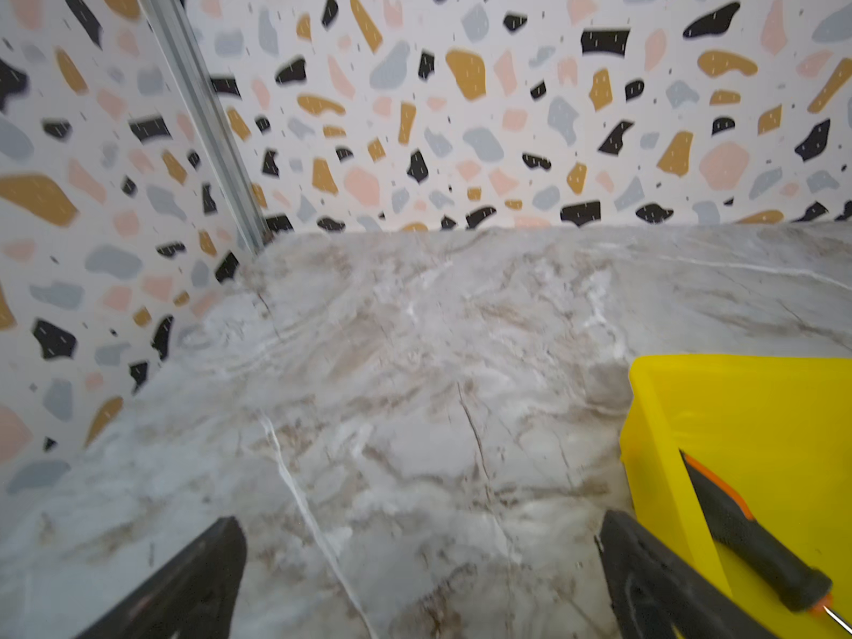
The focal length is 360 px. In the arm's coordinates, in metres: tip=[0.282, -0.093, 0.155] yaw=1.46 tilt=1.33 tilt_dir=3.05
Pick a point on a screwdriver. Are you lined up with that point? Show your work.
Screwdriver: at (801, 583)
Going straight down, the gripper lands: below the image
Error right in the image: about 0.180 m
Error up in the image: about 0.020 m
Image right, in the arm's axes = (cos(yaw), sin(yaw)) = (cos(1.46), sin(1.46)) = (0.111, 0.994)
Image up, in the arm's axes = (-sin(yaw), cos(yaw)) = (-0.994, 0.111)
Move = error right * image right + error up * image up = 0.180 * (0.111, 0.994) + 0.020 * (-0.994, 0.111) = (0.000, 0.181) m
Goal = tip + move = (0.282, -0.093) + (0.000, 0.181) = (0.282, 0.088) m
Distance to move = sqrt(0.000^2 + 0.181^2) = 0.181 m
Lined up (within 0.02 m)? 0.181 >= 0.02, so no
